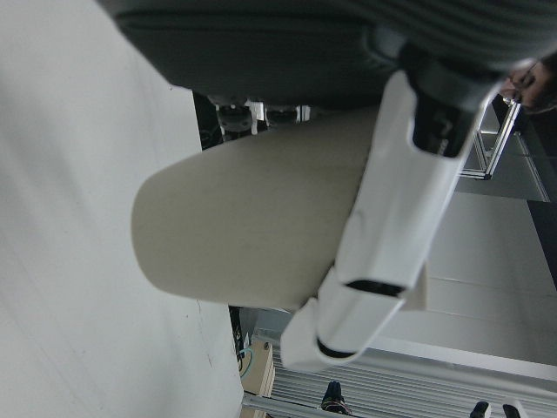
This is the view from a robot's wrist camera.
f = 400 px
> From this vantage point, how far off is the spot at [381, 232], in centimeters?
8.2 cm.
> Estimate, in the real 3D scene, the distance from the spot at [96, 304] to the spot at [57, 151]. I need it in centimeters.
18.0 cm.
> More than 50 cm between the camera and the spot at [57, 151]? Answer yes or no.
No.
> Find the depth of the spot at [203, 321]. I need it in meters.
0.808 m.
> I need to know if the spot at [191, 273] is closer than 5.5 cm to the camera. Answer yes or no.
No.
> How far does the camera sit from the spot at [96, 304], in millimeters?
444 mm.
